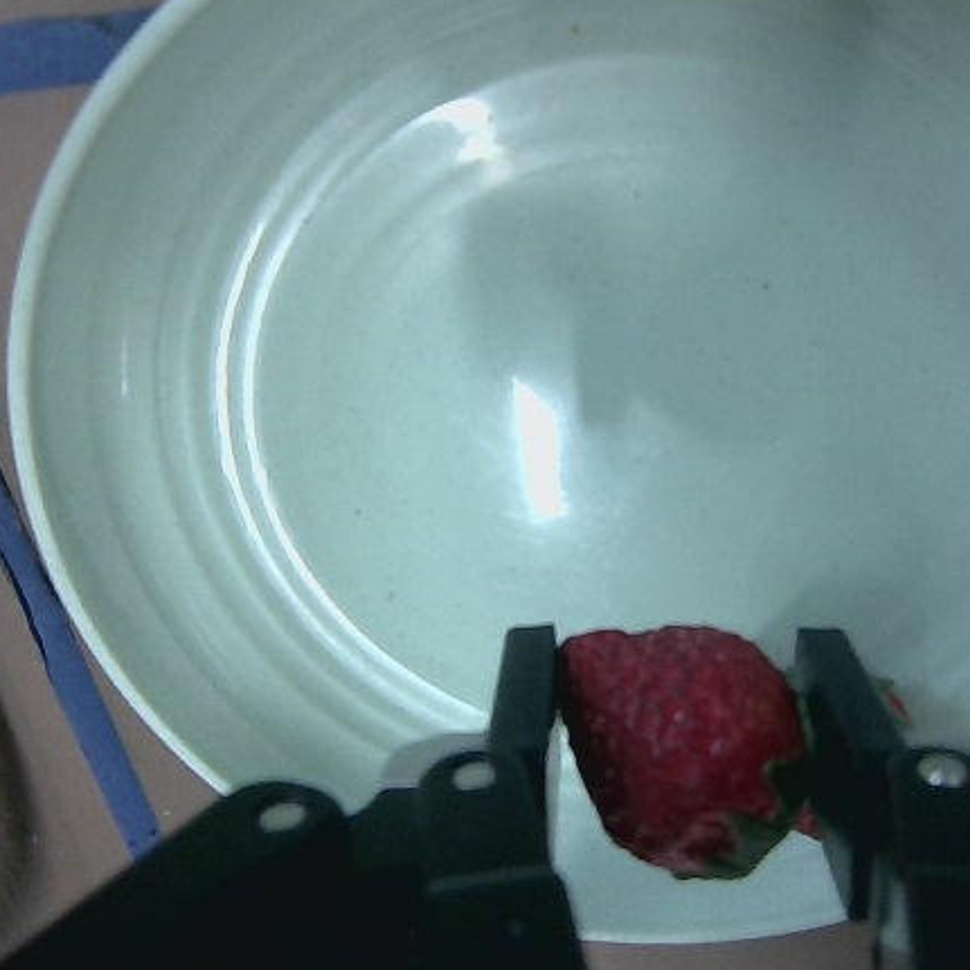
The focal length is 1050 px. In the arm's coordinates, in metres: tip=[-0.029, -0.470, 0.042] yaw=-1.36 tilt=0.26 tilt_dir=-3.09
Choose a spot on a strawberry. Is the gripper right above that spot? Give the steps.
Strawberry: pixel (685, 728)
Where the gripper would land: (680, 688)
Offset right in the picture ~ 0.001 m
Offset up in the picture ~ 0.013 m (measured parallel to the ground, though from here the point appears below the landing spot)
Picture right, in the arm's axes = (cos(yaw), sin(yaw)) = (cos(-1.36), sin(-1.36)) = (0.209, -0.978)
Picture up, in the arm's axes = (-sin(yaw), cos(yaw)) = (0.978, 0.209)
Move = offset right * picture right + offset up * picture up = 0.001 * (0.209, -0.978) + 0.013 * (0.978, 0.209) = (0.013, 0.002) m
Goal = tip + move = (-0.029, -0.470) + (0.013, 0.002) = (-0.016, -0.468) m
Length of the move = sqrt(0.013**2 + 0.002**2) = 0.013 m
Lined up (within 0.02 m)? 0.013 < 0.02, so yes
